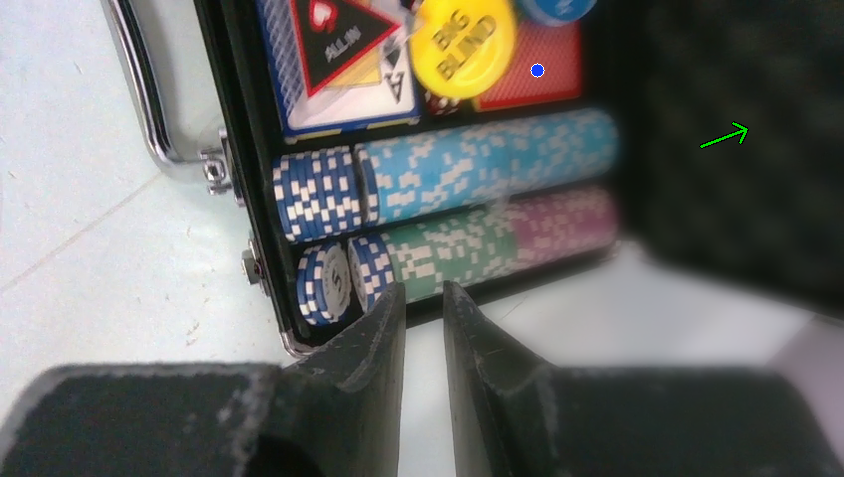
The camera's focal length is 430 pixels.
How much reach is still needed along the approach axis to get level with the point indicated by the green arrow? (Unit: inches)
3.2 inches
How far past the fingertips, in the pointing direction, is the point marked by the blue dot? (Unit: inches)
5.2 inches
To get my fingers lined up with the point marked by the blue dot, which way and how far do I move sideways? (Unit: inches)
2.4 inches right
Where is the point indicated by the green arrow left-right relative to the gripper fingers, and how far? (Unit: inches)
5.8 inches right
